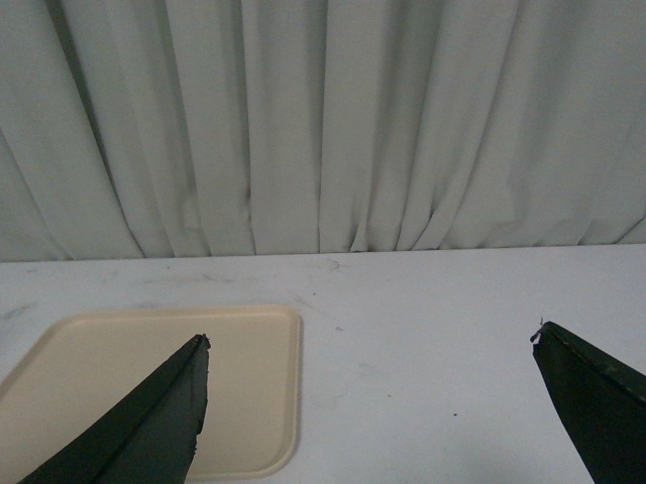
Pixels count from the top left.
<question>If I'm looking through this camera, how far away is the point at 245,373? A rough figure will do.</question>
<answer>Approximately 43cm.</answer>
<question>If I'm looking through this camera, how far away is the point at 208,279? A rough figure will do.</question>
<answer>Approximately 59cm.</answer>
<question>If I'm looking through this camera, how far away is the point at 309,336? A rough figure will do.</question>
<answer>Approximately 48cm.</answer>
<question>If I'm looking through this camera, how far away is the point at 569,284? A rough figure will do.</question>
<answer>Approximately 56cm.</answer>
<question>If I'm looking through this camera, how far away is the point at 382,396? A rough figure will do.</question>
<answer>Approximately 40cm.</answer>
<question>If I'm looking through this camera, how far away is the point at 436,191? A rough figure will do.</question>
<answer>Approximately 56cm.</answer>
